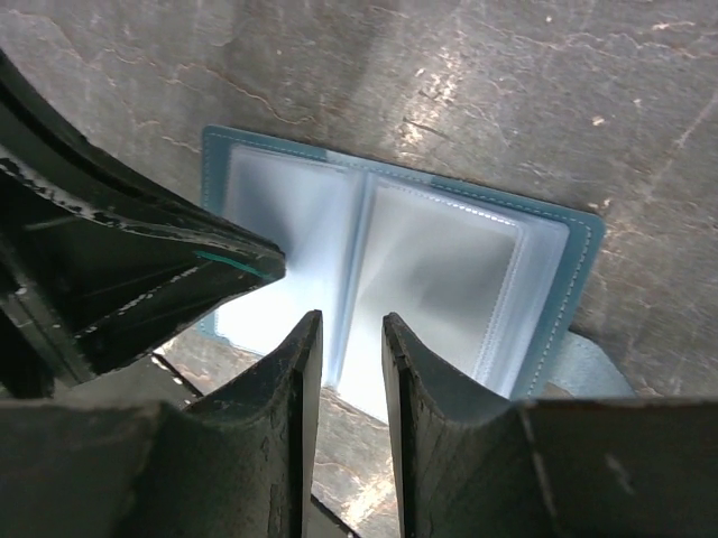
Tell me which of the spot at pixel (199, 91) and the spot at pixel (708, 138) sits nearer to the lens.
the spot at pixel (708, 138)
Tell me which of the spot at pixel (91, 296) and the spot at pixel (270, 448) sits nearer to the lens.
the spot at pixel (270, 448)
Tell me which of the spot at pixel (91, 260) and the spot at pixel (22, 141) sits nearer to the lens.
the spot at pixel (22, 141)
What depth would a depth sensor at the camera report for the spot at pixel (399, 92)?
about 0.155 m
